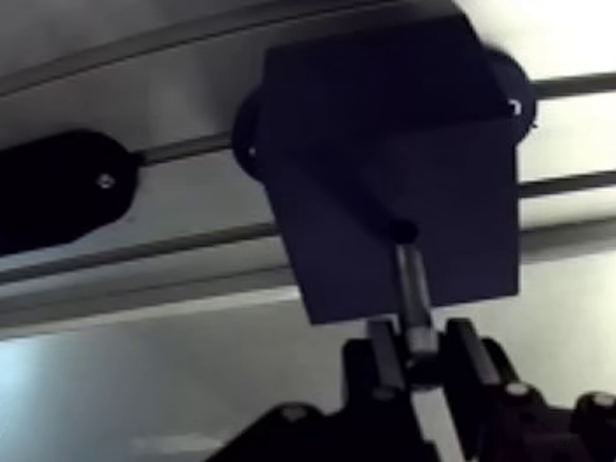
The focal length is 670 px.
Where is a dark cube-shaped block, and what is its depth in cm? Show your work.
Pixel: (389, 172)
Opposite edges: (263, 188), (514, 150)
Size in the image = sqrt((514 - 263)**2 + (188 - 150)**2) = 254 px
Physical size ~ 7.4 cm
Distance = focal length * physical size / size in the image = 670 * 7.4 / 254 = 19.5 cm
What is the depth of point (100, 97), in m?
0.25
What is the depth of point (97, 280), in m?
0.33
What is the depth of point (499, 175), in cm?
19.0
